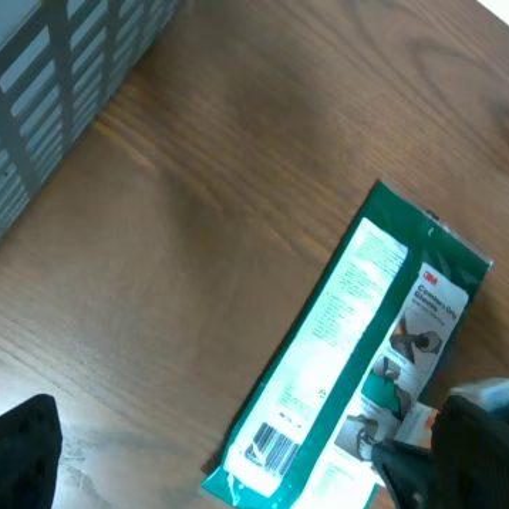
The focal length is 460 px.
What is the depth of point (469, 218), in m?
0.46
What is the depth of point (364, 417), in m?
0.39
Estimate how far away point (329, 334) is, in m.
0.38
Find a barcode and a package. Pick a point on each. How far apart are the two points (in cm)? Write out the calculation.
Barcode: at (272, 448), depth ≈ 36.0 cm
Package: at (333, 404), depth ≈ 37.7 cm
Offset in the image plane ≈ 5.8 cm
Depth offset = 37.7 - 36.0 = 1.7 cm
Distance = √(offset in the image plane² + depth offset²) = √(5.8² + 1.7²) = 6.0 cm
